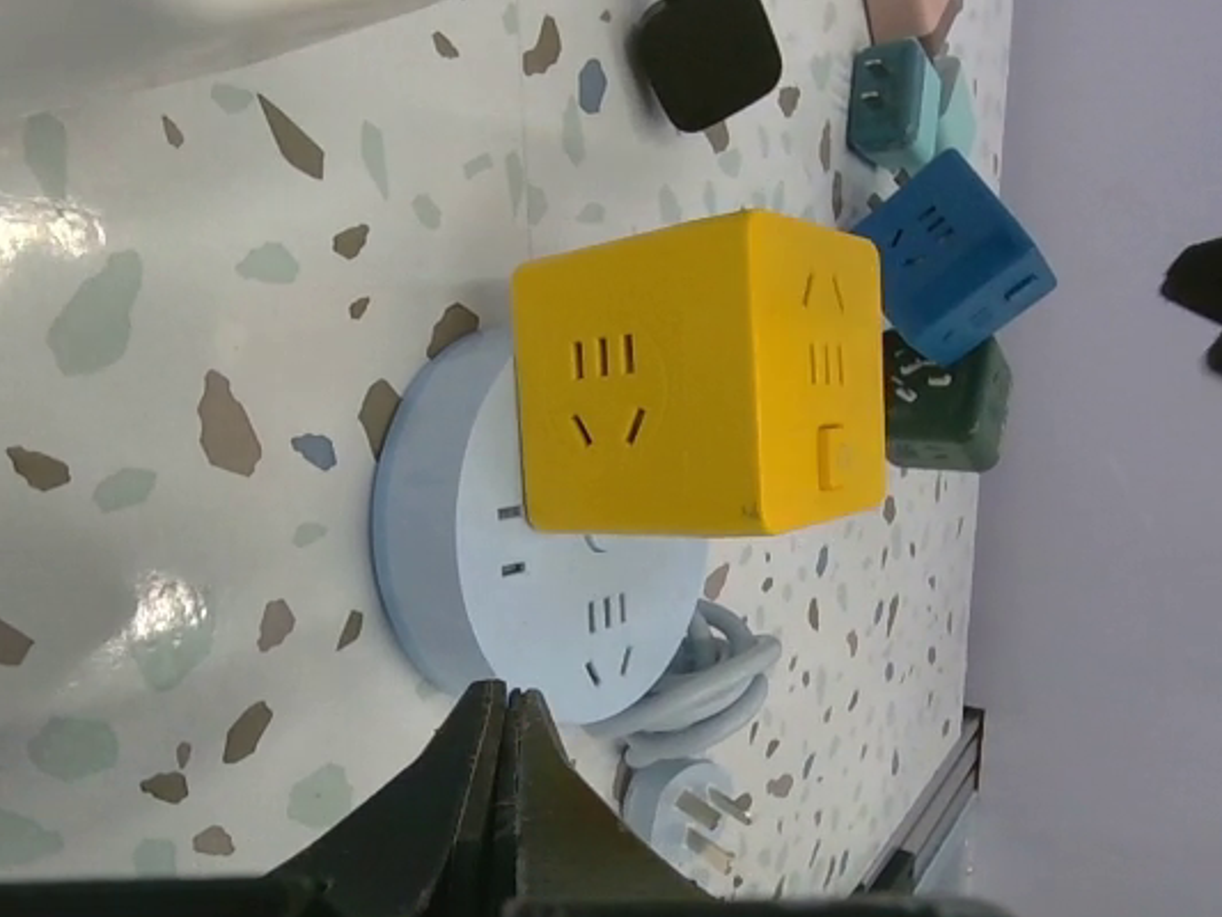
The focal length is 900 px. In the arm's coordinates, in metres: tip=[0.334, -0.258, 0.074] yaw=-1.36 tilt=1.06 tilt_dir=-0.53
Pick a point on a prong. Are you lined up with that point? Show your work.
Prong: pixel (691, 805)
Spot straight below the gripper: (278, 642)
Error right in the image ≈ 0.152 m
Error up in the image ≈ -0.084 m
Image right, in the arm's axes = (cos(yaw), sin(yaw)) = (cos(-1.36), sin(-1.36)) = (0.209, -0.978)
Image up, in the arm's axes = (-sin(yaw), cos(yaw)) = (0.978, 0.209)
Move = error right * image right + error up * image up = 0.152 * (0.209, -0.978) + (-0.084) * (0.978, 0.209) = (-0.050, -0.166) m
Target = tip + move = (0.334, -0.258) + (-0.050, -0.166) = (0.284, -0.424) m
Length of the move = sqrt((-0.050)^2 + (-0.166)^2) = 0.173 m
Lined up (within 0.02 m)? 0.173 >= 0.02, so no
